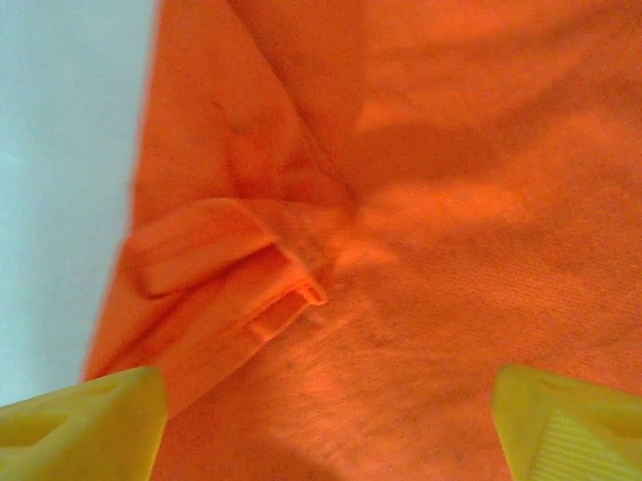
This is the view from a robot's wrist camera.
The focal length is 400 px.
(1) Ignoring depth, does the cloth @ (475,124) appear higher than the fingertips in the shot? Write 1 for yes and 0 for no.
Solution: 1
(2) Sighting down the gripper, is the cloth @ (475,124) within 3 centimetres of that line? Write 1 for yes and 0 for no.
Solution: 0
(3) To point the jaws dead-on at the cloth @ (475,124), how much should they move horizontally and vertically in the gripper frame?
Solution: right: 5.8 centimetres; up: 4.6 centimetres
